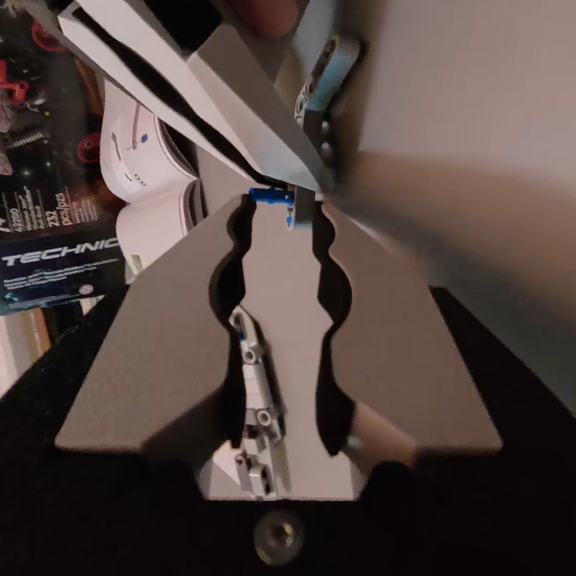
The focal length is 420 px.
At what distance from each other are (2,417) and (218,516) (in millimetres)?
41

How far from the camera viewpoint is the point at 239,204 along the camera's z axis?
125 millimetres

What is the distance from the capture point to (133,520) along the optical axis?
0.178 ft

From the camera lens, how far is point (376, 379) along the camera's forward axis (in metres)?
0.076

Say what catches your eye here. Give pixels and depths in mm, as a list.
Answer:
- blue pin [268,196]: 145 mm
- beam [327,78]: 130 mm

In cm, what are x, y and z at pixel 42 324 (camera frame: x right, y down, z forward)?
(-29.5, 3.9, 50.6)

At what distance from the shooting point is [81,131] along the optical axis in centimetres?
33.3

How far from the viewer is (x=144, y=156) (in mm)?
247

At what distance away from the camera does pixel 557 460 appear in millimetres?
66

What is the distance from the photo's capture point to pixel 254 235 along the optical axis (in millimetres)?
202

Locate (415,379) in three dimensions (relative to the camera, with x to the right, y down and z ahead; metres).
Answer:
(0.022, 0.015, 0.077)

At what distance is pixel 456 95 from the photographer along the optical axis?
10.6 centimetres
